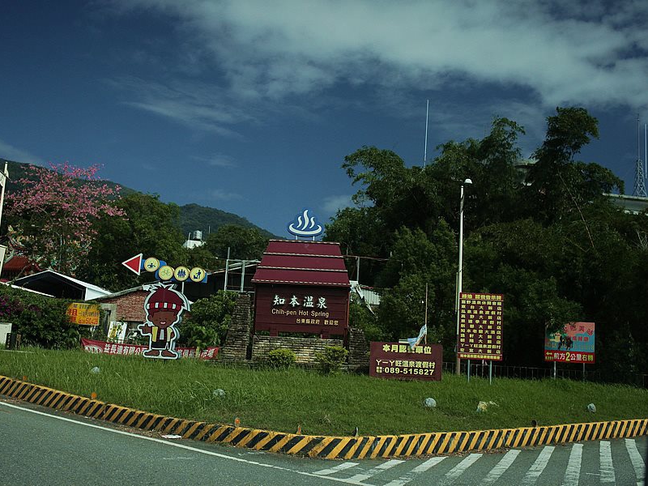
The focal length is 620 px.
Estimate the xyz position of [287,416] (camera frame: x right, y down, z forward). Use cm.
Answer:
(-71, 333, 1191)

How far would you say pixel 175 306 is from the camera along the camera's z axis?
19.8m

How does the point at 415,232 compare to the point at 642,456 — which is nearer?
the point at 642,456

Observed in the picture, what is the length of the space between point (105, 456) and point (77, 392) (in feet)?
17.9

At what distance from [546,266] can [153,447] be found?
20.5 metres

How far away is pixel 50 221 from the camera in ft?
135

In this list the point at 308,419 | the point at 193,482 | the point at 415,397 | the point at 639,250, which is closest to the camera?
the point at 193,482

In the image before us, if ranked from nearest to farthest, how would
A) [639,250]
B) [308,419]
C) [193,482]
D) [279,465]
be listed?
[193,482]
[279,465]
[308,419]
[639,250]

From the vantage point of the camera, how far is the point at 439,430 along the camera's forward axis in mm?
12229

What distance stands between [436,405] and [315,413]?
12.5 ft

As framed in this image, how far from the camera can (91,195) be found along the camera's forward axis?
138ft

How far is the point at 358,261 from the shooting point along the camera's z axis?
4119cm

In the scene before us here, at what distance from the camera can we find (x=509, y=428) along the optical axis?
13.2 metres

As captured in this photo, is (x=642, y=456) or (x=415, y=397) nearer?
(x=642, y=456)

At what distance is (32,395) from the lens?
44.7ft

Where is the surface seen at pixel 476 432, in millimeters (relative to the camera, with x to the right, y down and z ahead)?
(2927, 3641, 11910)

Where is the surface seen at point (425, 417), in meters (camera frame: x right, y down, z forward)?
(2.15, 3.70, 13.16)

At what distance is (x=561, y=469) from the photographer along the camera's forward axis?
10200 millimetres

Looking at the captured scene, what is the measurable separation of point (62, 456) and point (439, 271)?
21169 millimetres

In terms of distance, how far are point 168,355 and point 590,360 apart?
47.5 ft

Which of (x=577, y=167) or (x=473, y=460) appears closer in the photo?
(x=473, y=460)

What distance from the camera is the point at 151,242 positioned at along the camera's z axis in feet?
140

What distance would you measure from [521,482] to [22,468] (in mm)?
6692
